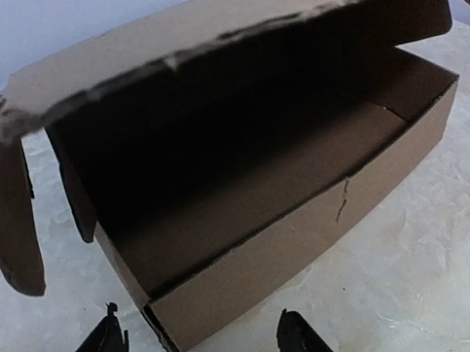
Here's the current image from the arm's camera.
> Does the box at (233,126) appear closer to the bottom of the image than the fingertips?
no
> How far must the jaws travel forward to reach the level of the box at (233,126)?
20.1 centimetres
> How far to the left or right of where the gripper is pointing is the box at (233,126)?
right: 3.0 centimetres
